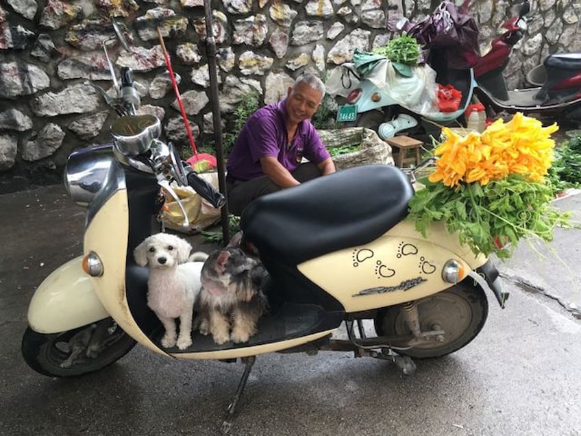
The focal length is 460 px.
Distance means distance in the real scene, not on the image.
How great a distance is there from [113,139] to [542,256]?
5.17 ft

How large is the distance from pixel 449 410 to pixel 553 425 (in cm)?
41

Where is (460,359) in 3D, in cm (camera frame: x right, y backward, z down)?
(83, -225, 70)

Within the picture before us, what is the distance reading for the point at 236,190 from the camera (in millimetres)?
2814

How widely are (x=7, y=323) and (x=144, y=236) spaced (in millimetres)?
1318

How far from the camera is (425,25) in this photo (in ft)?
15.6

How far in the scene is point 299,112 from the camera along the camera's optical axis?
8.43 ft

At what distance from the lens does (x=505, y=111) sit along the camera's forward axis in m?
5.56

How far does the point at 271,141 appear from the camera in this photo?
2.60 m

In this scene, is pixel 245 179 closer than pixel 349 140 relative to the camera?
Yes

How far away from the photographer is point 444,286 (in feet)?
5.84

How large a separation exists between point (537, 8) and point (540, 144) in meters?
6.21

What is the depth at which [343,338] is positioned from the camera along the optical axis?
2420 mm

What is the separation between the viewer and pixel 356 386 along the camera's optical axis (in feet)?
6.91

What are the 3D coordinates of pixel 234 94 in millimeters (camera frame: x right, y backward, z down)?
(-566, -4625, -1246)

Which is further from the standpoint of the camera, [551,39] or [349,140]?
[551,39]

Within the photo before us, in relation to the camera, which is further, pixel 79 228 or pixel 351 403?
pixel 79 228

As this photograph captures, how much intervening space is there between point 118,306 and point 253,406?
0.76 metres

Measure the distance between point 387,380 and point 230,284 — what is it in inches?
37.7

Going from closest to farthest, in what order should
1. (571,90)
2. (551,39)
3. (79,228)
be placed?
(79,228) < (571,90) < (551,39)

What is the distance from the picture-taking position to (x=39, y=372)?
2.04 meters

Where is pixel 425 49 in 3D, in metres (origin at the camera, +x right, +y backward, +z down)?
(1.50, -5.06, -1.87)

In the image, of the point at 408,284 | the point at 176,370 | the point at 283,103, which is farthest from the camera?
the point at 283,103
